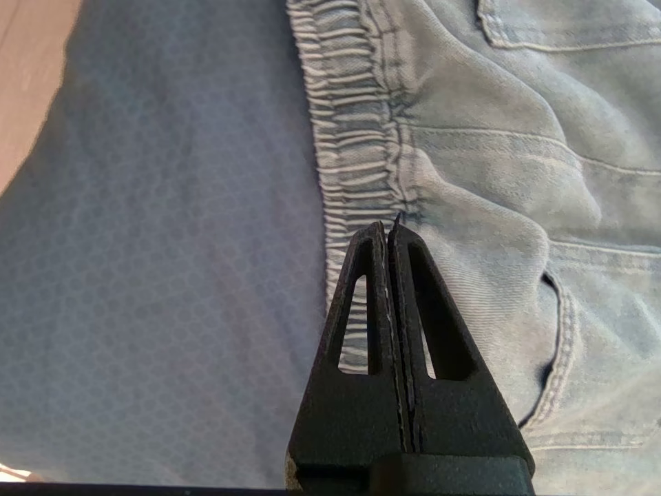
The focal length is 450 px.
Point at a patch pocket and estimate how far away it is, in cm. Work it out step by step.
Position in the image: (622, 379)
Endpoints: (607, 447), (628, 252)
Size in pixels = √((628 − 607)² + (447 − 252)²) = 196 px
Physical size ≈ 11.5 cm
Distance = focal length × physical size / size in pixels = 450 × 11.5 / 196 = 26.4 cm
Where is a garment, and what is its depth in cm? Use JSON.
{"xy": [549, 125], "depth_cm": 22.9}
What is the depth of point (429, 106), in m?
0.225
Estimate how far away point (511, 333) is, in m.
0.211
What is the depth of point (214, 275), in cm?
22.4
